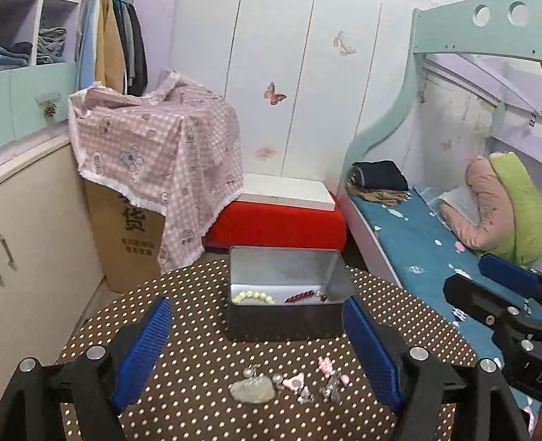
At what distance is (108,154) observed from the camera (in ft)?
2.541

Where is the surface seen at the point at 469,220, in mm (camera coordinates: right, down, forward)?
(1102, -9, 1175)

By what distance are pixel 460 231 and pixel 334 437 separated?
1.418 m

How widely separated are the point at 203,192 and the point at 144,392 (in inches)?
33.17

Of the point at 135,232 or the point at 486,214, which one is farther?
the point at 486,214

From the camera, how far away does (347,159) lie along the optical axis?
1.578m

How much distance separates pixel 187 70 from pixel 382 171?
1.243 metres

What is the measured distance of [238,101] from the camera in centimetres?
140.7

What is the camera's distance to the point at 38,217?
607 mm

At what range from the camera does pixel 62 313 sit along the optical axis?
0.742 m

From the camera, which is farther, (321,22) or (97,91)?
(321,22)

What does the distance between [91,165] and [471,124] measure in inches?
88.25

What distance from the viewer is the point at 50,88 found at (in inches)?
24.29

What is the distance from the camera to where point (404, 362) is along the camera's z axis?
2.68 inches

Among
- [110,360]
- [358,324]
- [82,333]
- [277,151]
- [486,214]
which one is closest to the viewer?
[110,360]

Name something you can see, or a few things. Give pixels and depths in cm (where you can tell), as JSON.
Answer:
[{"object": "round polka-dot table", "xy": [215, 437], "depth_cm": 17.9}, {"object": "dark red bead bracelet", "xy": [300, 297]}, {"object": "red ottoman", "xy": [278, 226], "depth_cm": 140.7}, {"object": "pale green bead bracelet", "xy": [253, 295]}, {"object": "pale stone pendant", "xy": [253, 390], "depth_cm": 22.2}, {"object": "pink checked cloth", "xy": [159, 157], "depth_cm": 76.0}]

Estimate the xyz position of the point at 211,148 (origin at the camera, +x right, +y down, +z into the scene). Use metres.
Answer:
(-0.239, -0.294, 1.041)

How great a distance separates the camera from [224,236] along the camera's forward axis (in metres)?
1.424
